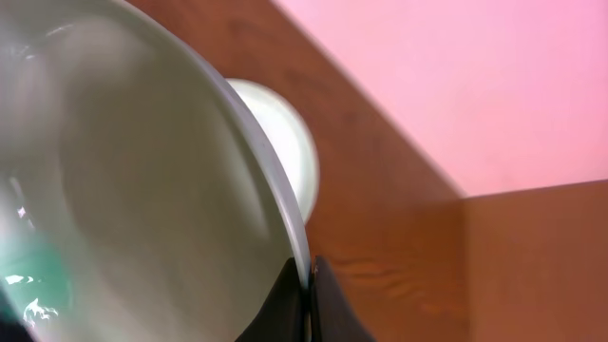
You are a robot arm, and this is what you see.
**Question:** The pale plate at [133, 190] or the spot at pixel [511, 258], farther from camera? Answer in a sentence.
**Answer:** Comparing the spot at pixel [511, 258] and the pale plate at [133, 190], the more distant object is the spot at pixel [511, 258].

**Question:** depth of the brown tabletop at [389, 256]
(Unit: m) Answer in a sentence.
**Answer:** From the lens, the brown tabletop at [389, 256] is about 0.575 metres away.

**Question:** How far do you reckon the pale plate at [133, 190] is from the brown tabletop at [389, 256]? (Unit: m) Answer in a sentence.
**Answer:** The pale plate at [133, 190] and the brown tabletop at [389, 256] sit about 0.536 metres from each other.

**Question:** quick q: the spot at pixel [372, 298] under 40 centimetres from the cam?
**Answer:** no

